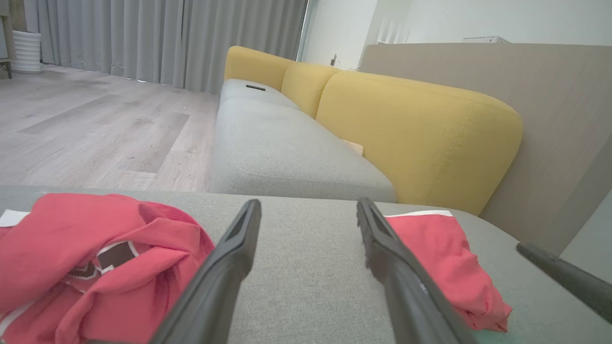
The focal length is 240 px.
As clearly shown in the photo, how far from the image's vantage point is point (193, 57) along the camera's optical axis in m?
3.201

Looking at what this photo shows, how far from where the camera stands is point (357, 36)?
1949 millimetres

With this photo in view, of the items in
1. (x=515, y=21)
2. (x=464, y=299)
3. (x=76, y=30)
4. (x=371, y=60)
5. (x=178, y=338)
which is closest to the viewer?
(x=178, y=338)

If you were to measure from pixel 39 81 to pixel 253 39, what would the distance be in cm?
229.9

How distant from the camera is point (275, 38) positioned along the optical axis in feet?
11.135

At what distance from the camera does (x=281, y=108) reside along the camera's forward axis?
56.35 inches

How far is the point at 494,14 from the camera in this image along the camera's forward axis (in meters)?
1.229

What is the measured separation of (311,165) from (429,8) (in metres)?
1.655

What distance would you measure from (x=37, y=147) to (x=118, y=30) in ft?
8.313

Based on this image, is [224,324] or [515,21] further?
[515,21]

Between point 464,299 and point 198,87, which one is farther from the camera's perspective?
point 198,87

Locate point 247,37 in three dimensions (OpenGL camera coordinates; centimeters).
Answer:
(-77.3, 178.8, -329.3)

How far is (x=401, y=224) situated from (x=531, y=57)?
2.928 ft

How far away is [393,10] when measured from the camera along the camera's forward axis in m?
1.774

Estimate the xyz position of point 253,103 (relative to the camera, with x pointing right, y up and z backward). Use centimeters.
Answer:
(-28.4, 37.6, -135.7)

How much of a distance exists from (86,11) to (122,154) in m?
2.729

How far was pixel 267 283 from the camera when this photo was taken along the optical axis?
0.255 m

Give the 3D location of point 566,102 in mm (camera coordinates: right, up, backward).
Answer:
(762, 206, -679)

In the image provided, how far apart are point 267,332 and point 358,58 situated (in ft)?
6.604

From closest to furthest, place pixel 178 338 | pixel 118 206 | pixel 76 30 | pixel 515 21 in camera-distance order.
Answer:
pixel 178 338 → pixel 118 206 → pixel 515 21 → pixel 76 30

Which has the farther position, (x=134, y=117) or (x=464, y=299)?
(x=134, y=117)

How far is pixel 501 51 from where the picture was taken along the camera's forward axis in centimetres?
88.7

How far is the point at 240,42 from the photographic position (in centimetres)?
329.3
